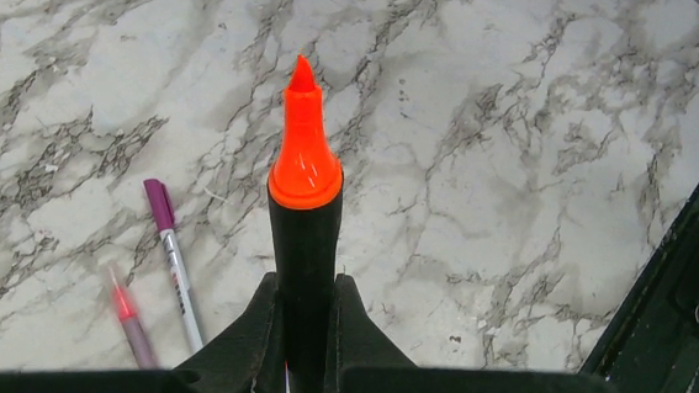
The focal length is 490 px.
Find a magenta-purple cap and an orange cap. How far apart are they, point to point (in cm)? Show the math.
Magenta-purple cap: pixel (154, 187), depth ≈ 35.4 cm
Orange cap: pixel (305, 178), depth ≈ 10.1 cm
Difference across the image ≈ 12.8 cm
Depth difference = 35.4 - 10.1 = 25.3 cm
Total distance = √(difference across the image² + depth difference²) = √(12.8² + 25.3²) = 28.4 cm
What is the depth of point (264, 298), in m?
0.118
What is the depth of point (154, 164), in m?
0.370
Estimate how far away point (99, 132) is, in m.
0.370
